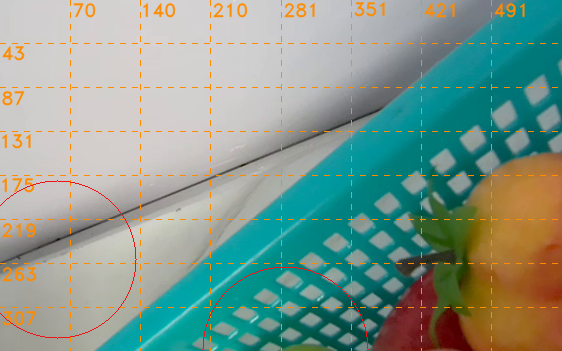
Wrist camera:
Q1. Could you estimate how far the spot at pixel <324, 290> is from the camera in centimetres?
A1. Approx. 16.4 centimetres

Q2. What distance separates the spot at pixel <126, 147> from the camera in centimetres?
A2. Approx. 29.5 centimetres

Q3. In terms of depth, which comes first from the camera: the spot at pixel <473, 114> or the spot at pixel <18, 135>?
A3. The spot at pixel <473, 114>

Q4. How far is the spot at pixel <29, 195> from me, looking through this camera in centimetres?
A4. Approx. 34.9 centimetres

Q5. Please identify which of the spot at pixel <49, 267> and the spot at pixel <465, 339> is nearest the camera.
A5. The spot at pixel <465, 339>

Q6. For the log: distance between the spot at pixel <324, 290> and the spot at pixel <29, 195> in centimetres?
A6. Approx. 28.4 centimetres

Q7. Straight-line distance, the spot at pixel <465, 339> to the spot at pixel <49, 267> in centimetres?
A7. Approx. 38.1 centimetres

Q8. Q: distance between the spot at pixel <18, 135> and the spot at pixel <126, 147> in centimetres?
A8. Approx. 6.5 centimetres

